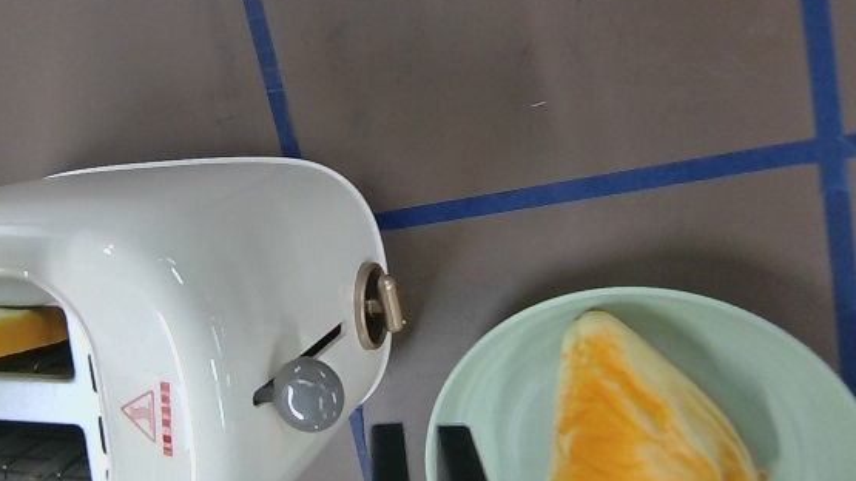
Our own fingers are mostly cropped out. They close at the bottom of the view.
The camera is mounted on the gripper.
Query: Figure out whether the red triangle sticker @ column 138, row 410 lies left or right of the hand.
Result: Left.
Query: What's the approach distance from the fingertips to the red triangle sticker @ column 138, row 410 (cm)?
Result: Approximately 6.6 centimetres.
